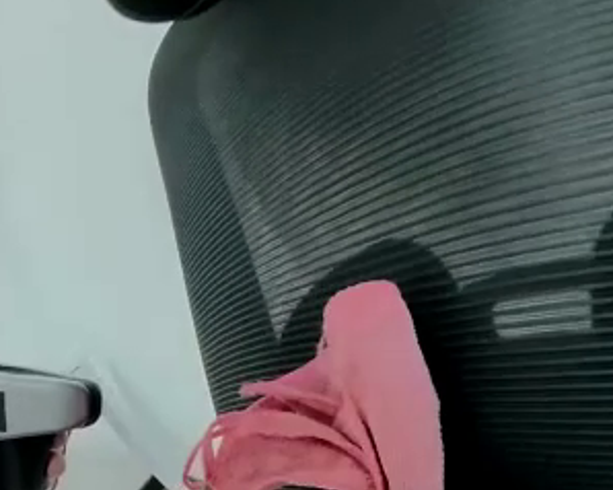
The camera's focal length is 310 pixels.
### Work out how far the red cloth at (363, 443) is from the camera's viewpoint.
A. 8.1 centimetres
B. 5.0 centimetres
A

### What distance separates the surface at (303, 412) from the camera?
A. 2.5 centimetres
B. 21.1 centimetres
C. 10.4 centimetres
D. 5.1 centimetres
C

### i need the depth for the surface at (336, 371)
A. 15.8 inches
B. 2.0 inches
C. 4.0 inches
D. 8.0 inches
C

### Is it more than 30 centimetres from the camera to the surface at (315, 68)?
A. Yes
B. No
B

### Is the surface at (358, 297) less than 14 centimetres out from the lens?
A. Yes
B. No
A

